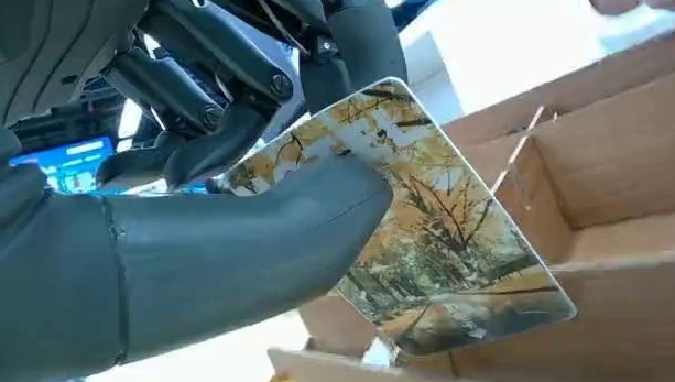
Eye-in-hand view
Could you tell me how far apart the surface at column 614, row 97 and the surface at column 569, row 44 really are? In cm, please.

approx 33.6 cm

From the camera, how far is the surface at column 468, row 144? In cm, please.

That's 27.0 cm.

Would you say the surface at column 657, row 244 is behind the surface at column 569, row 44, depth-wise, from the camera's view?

no

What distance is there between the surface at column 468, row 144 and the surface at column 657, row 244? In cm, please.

Around 12.3 cm.

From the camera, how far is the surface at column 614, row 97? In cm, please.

Roughly 17.5 cm.

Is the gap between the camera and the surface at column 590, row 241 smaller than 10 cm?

no

